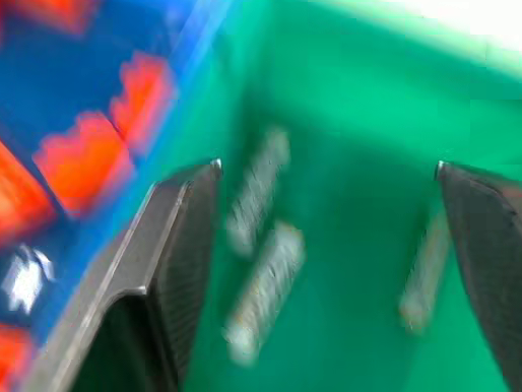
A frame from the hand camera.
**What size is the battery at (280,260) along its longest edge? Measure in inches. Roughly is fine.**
2 in.

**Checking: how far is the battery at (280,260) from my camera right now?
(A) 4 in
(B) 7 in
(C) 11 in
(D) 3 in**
(B) 7 in

